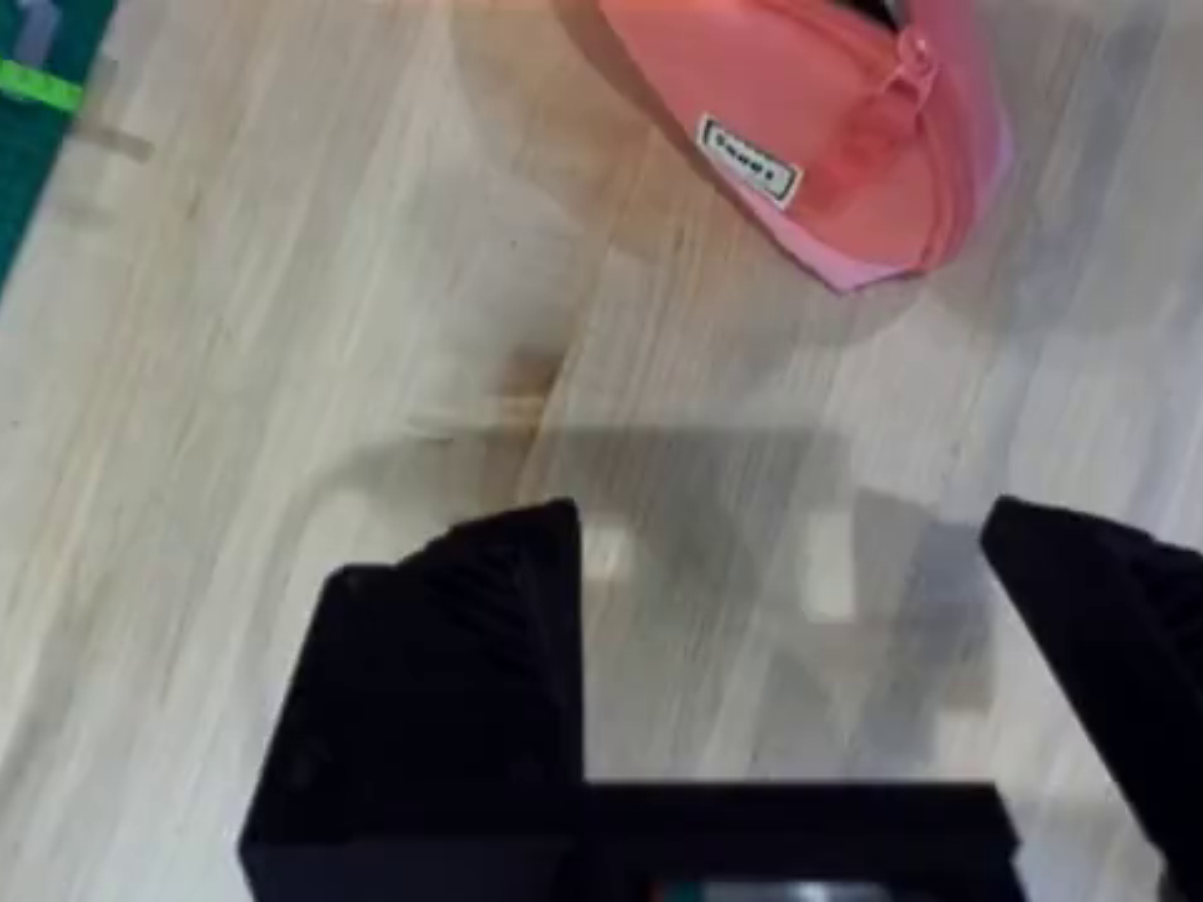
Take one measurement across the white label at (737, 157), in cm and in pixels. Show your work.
Actual size ≈ 3.7 cm
Edges: (698, 134), (795, 191)
Size in pixels = sqrt((795 - 698)^2 + (191 - 134)^2) = 113 px
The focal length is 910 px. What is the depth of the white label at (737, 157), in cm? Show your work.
Distance from the camera = focal length * actual size / size in pixels = 910 * 3.7 / 113 = 29.8 cm
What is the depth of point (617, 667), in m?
0.315
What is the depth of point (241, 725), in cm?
31.7
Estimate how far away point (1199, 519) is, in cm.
31.2
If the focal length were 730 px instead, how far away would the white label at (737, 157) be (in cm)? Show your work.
Distance from the camera = focal length * actual size / size in pixels = 730 * 3.7 / 113 = 23.9 cm
